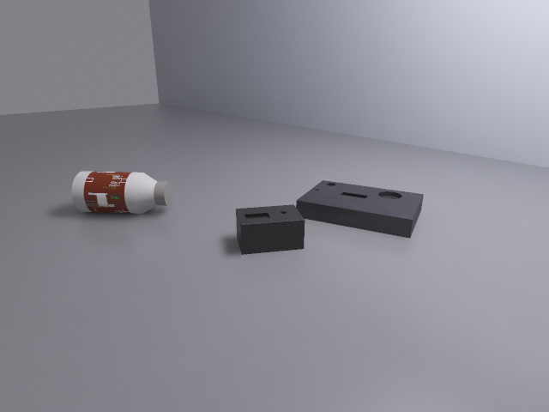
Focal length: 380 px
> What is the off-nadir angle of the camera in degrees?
69 deg.
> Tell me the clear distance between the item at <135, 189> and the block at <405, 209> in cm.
15.9 cm.
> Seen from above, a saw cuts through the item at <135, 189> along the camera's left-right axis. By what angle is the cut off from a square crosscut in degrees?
86 deg.
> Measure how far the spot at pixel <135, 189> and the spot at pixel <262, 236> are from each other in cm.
17.8 cm.
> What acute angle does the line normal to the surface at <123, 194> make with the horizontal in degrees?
14 deg.
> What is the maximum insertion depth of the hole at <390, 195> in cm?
0.6 cm.
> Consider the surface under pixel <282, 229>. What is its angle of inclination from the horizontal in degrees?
90 deg.
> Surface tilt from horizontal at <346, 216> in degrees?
90 deg.
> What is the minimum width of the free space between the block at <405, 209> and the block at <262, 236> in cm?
4.1 cm.
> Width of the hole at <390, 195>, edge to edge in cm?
2.9 cm.
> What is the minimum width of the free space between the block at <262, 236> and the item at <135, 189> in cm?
10.6 cm.
